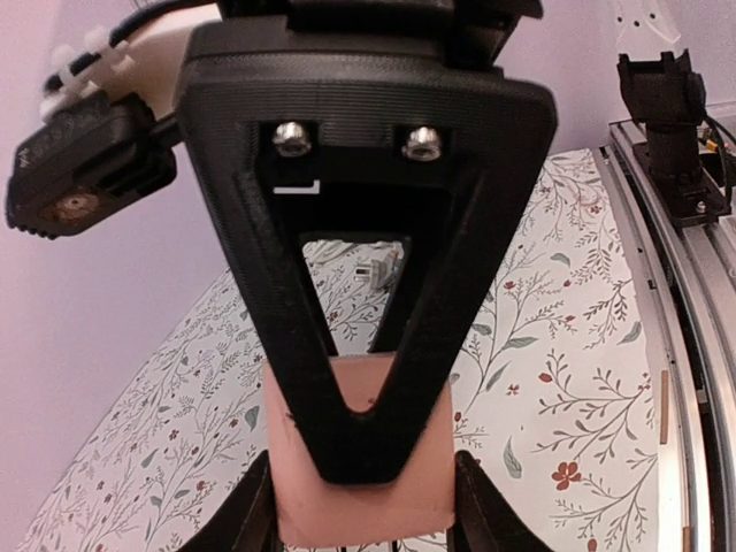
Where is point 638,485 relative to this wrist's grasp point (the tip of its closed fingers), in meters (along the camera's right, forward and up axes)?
(0.155, 0.069, -0.069)

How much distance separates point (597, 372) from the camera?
238 mm

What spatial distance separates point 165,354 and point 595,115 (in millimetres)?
810

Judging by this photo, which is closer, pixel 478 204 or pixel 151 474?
pixel 478 204

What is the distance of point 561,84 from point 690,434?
53.6 centimetres

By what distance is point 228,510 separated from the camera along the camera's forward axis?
6.5 cm

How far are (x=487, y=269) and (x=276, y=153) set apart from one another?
0.040m

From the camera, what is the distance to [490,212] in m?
0.061

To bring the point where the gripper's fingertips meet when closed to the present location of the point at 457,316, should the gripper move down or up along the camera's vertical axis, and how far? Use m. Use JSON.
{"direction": "up", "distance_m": 0.045}

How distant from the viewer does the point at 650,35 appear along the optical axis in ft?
0.793

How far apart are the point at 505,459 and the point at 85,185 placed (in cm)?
26.0

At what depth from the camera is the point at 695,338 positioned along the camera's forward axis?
219 mm

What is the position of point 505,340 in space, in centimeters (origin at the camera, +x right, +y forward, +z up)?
(11.6, 30.5, -5.8)

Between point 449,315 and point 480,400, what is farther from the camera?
point 480,400

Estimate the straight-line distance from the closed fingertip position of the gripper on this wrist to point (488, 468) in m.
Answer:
0.171

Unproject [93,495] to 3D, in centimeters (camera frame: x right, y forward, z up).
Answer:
(-34.7, 36.3, -28.8)

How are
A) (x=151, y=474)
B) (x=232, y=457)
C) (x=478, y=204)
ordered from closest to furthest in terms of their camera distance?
(x=478, y=204)
(x=232, y=457)
(x=151, y=474)

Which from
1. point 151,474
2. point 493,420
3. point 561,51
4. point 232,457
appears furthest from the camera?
point 561,51

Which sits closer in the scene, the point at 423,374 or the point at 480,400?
the point at 423,374

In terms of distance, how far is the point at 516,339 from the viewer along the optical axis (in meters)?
0.300

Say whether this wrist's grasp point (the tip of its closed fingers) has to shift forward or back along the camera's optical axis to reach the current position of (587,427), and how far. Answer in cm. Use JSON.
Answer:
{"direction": "forward", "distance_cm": 11.7}

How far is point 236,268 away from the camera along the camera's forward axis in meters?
0.062

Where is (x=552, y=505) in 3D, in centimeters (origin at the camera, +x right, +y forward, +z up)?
(10.9, 18.2, -13.6)

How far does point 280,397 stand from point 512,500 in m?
0.198

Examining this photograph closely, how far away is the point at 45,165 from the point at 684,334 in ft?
1.237

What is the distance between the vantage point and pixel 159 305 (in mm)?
645

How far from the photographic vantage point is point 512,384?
0.269 m
